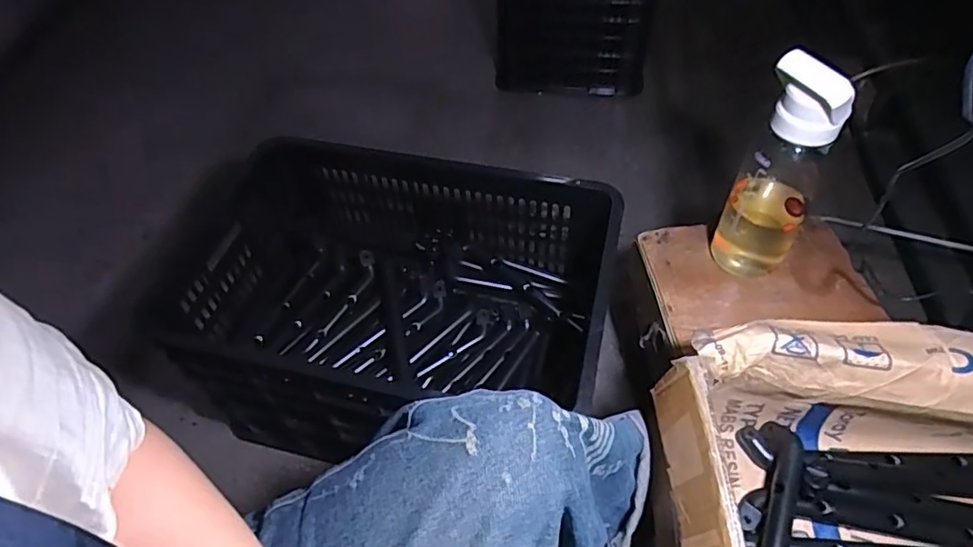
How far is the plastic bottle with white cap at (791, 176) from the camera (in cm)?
66.7
